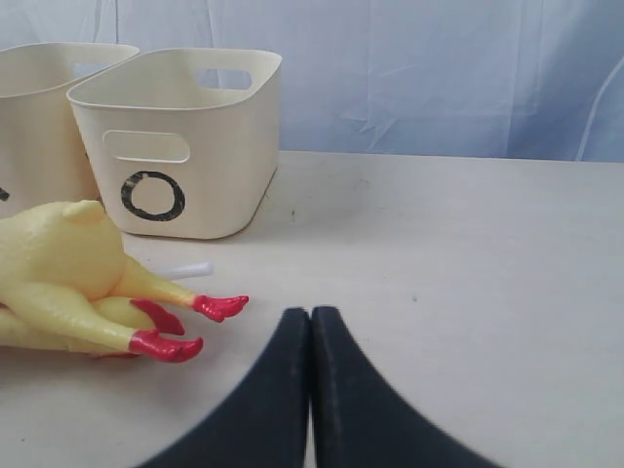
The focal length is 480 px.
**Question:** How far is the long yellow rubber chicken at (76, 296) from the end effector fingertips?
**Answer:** approximately 246 millimeters

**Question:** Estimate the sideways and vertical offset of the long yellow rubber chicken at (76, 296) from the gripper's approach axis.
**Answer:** left: 149 millimeters, then down: 88 millimeters

